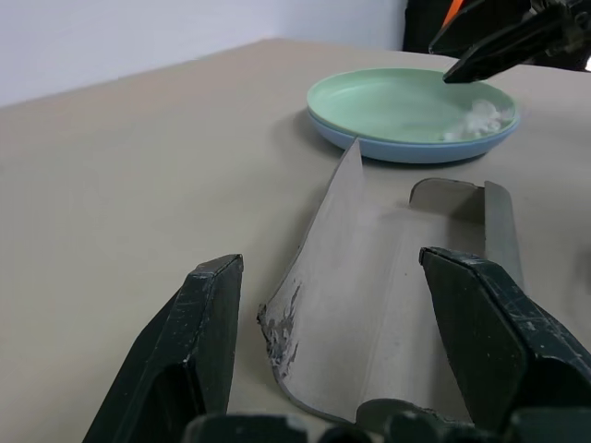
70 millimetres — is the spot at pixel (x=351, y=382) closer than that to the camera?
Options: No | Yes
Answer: No
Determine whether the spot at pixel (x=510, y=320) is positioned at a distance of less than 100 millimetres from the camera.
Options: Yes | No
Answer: Yes
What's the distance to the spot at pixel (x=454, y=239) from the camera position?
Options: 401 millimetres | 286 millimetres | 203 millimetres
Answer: 203 millimetres
